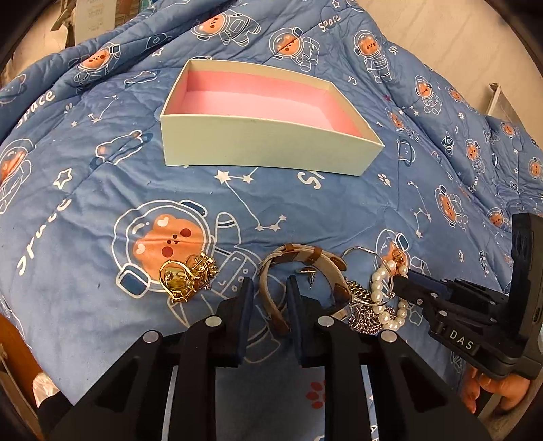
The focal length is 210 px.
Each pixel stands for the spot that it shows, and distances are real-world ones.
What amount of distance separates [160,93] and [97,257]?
221 millimetres

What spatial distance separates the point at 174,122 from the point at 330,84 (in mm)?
235

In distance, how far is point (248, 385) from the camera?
0.090 m

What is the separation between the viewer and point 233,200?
151 mm

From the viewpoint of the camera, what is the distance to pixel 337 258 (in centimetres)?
13.7

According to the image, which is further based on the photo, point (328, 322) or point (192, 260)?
point (192, 260)

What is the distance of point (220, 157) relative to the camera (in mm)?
156

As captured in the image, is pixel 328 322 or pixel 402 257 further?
pixel 402 257

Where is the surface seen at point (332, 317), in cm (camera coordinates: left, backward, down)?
(-2.5, -7.9, 3.7)

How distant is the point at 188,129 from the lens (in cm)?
12.6

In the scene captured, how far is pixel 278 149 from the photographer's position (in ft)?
0.528

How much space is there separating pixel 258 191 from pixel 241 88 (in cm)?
17.4

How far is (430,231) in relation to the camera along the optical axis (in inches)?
8.80

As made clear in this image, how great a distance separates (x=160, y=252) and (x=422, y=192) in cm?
34.6

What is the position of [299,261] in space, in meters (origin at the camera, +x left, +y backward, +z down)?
(-0.019, -0.140, 0.023)

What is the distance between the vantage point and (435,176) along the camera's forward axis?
0.955 feet

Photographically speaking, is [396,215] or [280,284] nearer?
[280,284]

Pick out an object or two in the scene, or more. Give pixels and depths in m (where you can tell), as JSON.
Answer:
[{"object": "gold pendants", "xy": [183, 275], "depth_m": 0.112}, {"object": "blue quilt", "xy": [305, 221], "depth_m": 0.161}, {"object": "empty pink-lined box", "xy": [264, 116]}, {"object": "watch strap", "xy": [268, 299], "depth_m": 0.114}]
